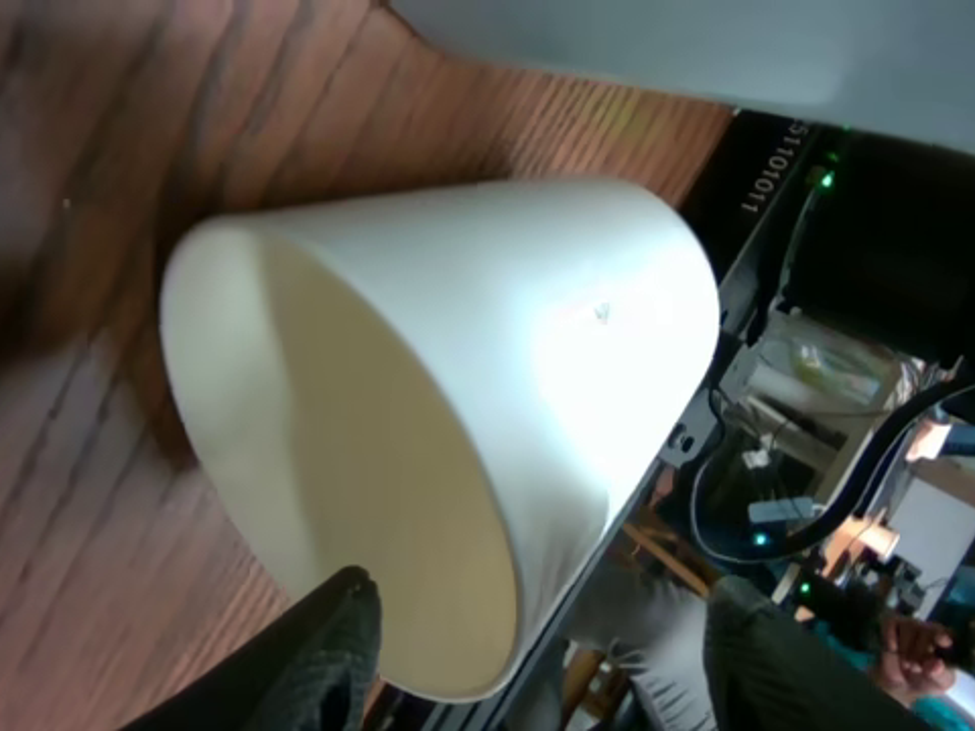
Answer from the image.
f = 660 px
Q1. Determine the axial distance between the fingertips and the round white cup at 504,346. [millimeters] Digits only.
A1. 12

